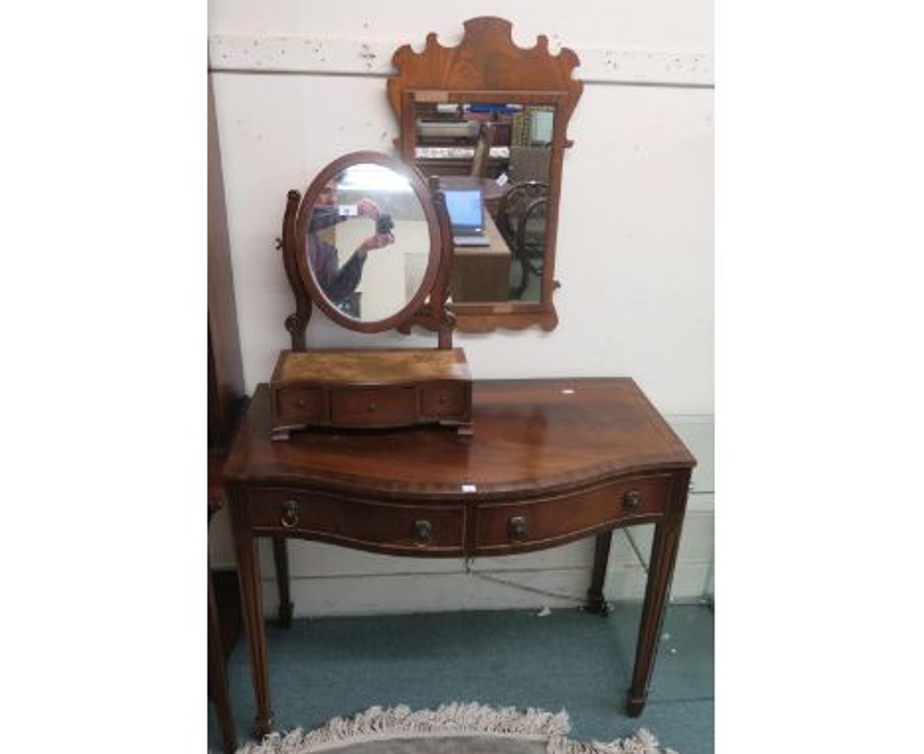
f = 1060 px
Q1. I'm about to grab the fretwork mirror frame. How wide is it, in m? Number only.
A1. 0.43

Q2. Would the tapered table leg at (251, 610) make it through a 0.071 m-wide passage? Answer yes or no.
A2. yes

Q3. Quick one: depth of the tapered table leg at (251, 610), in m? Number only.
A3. 2.68

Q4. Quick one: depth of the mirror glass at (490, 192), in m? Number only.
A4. 2.76

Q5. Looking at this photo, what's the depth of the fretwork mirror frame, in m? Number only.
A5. 2.67

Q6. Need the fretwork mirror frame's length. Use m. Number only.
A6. 0.79

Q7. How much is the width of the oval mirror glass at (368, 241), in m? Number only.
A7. 0.34

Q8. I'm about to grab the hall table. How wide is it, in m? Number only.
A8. 1.11

